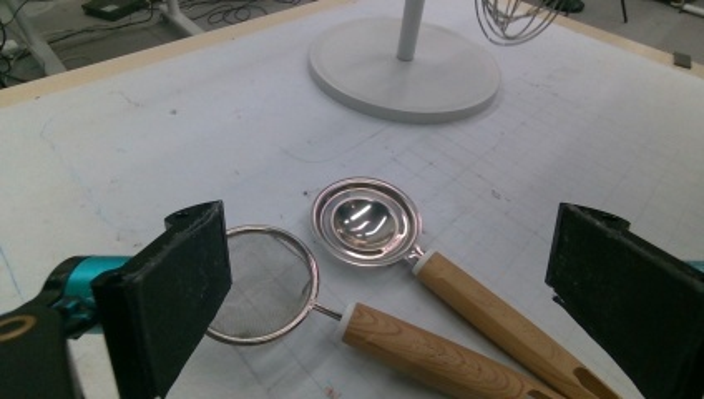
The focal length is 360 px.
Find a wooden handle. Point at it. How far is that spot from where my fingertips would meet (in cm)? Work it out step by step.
Where the fingertips would meet: at (382, 223), depth: about 11.4 cm
Wooden handle: at (487, 311), depth: about 19.4 cm
Forward = object depth - fingertip depth = 19.4 - 11.4 = 8.0 cm
Right of the fingertips: about 6.3 cm
Down from the fingertips: about 5.3 cm
Straight-line distance = sqrt(forward^2 + right^2 + down^2) = sqrt(8.0^2 + 6.3^2 + 5.3^2) = 11.5 cm
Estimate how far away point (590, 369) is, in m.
0.20
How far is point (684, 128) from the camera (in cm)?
36.4
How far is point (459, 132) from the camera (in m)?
0.33
